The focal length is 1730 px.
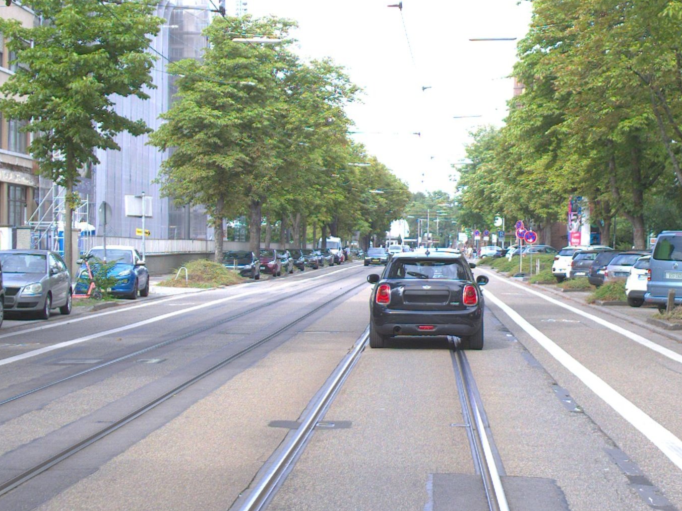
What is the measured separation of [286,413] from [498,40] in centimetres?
4645

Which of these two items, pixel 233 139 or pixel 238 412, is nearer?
pixel 238 412

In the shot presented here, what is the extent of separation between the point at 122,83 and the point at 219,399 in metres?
26.6

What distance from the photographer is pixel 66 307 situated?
121ft

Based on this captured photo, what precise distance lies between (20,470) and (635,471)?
421cm

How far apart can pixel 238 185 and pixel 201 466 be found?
2466 inches

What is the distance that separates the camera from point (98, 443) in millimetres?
13408

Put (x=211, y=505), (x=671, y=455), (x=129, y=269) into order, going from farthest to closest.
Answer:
(x=129, y=269)
(x=671, y=455)
(x=211, y=505)

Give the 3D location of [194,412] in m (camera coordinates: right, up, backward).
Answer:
(-1.32, -1.41, -15.60)

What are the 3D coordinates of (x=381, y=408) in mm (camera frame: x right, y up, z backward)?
(379, -1422, -16159)

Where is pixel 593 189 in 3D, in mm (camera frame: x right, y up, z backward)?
(11312, 2945, -77136)

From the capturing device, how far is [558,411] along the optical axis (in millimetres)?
16298

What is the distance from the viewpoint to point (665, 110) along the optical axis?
58.7 m

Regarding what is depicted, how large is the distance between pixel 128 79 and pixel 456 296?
63.9 feet

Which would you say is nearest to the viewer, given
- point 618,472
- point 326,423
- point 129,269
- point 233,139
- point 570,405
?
point 618,472

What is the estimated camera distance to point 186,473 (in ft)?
37.6

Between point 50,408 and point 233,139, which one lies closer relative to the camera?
point 50,408

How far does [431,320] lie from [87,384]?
24.1 feet

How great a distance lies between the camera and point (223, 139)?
72.5m

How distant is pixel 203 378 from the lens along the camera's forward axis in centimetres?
1951

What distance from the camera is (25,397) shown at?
1710 centimetres

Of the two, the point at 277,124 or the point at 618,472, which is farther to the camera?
the point at 277,124

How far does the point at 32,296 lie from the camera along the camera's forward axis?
3575 cm
